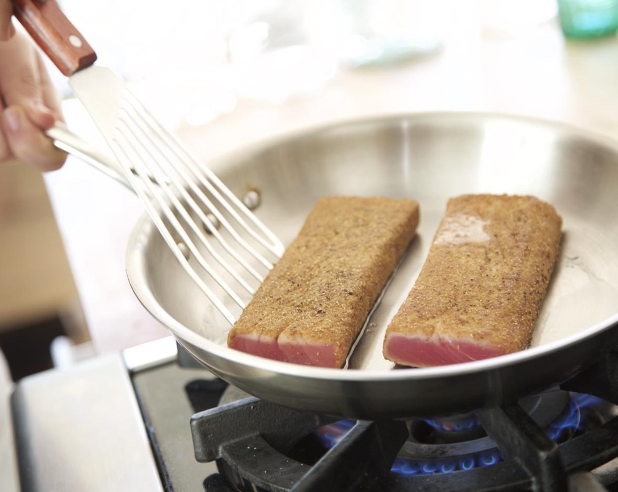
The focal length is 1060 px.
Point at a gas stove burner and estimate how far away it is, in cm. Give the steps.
Position in the image: (472, 437)
Edge pixels: (324, 446), (606, 412)
Apparent size = √((606 − 324)² + (446 − 412)²) = 284 px
True size ≈ 13.0 cm
Distance from the camera = focal length × true size / apparent size = 1060 × 13.0 / 284 = 48.5 cm
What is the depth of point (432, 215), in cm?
63.0
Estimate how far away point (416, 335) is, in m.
0.486
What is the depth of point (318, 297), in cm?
52.4
